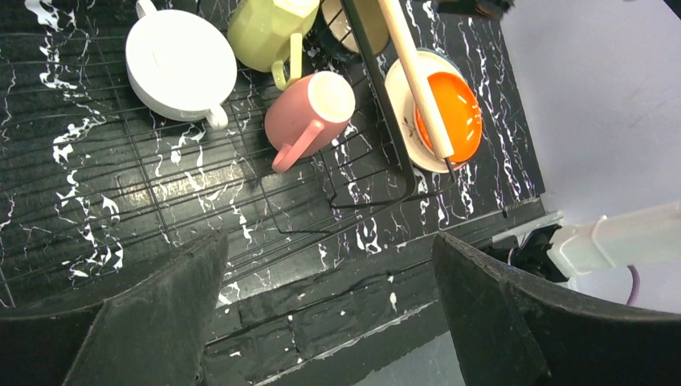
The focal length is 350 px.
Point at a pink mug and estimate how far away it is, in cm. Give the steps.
Location: (308, 116)
Edge pixels: (286, 89), (324, 146)
Size in pixels = sqrt((324 - 286)^2 + (146 - 89)^2) = 69 px
Actual size: about 7.3 cm
Depth = focal length * actual size / size in pixels = 350 * 7.3 / 69 = 37.0 cm
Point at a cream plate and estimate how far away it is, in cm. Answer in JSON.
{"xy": [434, 63], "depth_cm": 59.6}
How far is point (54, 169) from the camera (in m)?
0.342
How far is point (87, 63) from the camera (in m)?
0.371
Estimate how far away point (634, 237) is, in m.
0.410
